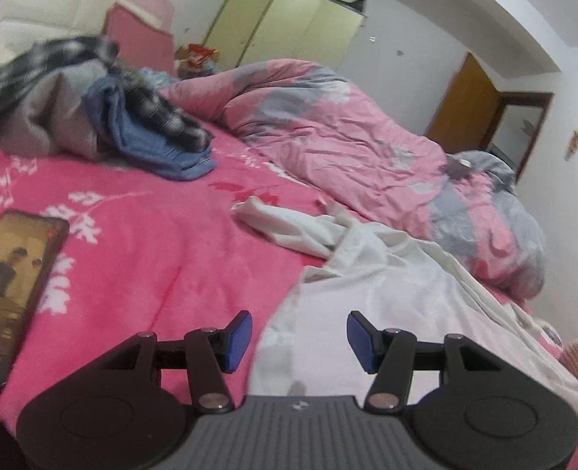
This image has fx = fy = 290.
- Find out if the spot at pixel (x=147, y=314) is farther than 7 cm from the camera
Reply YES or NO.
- YES
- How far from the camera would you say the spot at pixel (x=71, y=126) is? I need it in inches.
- 11.2 in
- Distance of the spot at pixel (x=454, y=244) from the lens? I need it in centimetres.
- 64.5 cm
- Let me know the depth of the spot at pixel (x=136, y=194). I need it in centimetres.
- 30.6 cm
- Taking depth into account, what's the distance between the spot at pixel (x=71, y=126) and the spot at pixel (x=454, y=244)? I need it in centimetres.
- 82.4 cm
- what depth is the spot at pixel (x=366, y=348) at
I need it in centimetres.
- 10.3 cm
